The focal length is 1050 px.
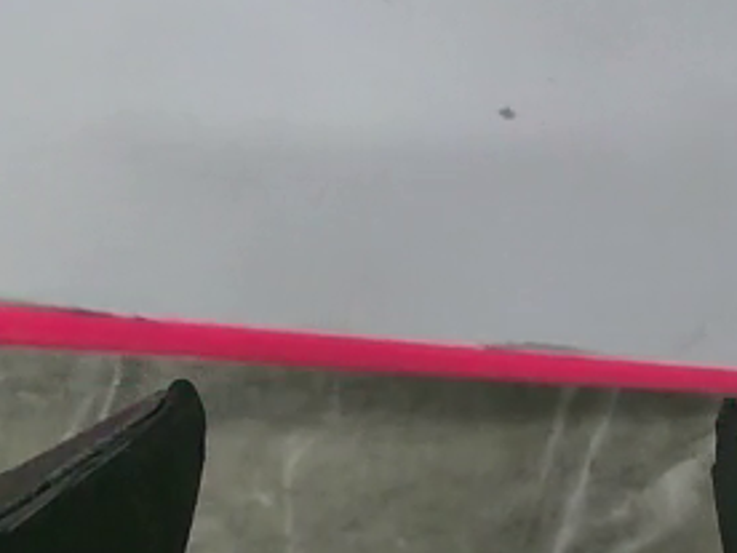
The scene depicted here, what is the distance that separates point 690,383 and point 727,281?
0.090 ft

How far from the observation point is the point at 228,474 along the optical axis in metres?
0.300

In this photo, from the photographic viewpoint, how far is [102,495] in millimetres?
124

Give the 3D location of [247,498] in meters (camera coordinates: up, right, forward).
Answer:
(-0.062, -0.033, 0.299)

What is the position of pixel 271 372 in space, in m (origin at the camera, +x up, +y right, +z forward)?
(-0.027, -0.027, 0.302)

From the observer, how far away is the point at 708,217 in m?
0.254

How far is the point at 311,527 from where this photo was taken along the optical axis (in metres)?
0.298

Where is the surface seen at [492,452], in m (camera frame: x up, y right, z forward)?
(-0.051, 0.036, 0.298)

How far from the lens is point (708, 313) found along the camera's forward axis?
0.248 metres

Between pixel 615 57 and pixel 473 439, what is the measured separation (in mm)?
114

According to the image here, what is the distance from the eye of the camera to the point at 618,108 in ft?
0.829

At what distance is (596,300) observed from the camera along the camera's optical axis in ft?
0.798

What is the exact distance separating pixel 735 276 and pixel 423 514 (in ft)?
0.364

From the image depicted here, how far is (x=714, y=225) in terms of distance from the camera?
0.254 meters

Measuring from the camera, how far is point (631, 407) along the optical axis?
0.298m

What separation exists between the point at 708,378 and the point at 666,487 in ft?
0.205
